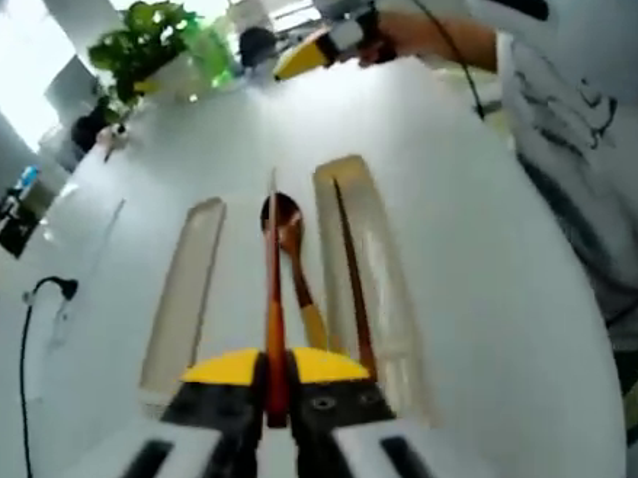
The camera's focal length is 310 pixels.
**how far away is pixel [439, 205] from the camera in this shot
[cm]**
approximately 23.8 cm

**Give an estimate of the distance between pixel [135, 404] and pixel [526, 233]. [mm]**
approximately 352 mm

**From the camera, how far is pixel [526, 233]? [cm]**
approximately 19.1 cm

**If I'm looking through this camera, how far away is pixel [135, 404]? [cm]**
approximately 20.8 cm

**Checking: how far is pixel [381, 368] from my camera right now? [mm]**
approximately 176 mm

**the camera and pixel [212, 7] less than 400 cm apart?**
yes

